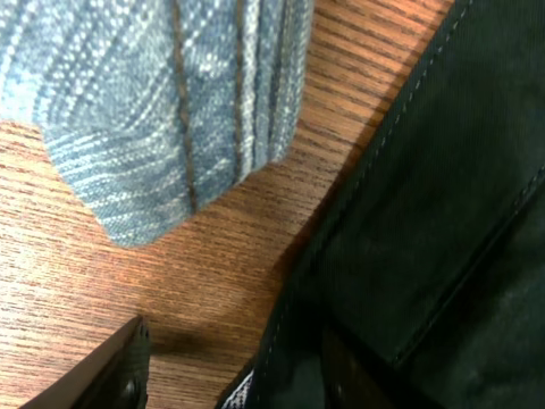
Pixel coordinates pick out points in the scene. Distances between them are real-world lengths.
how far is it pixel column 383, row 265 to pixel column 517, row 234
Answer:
3.8 cm
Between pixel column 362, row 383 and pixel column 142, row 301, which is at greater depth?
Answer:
pixel column 142, row 301
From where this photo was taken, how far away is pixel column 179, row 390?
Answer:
10.2 cm
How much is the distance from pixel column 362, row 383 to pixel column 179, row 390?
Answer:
5.9 cm
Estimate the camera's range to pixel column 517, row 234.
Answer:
10.5 cm
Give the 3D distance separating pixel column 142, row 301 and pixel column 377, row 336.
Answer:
6.5 cm
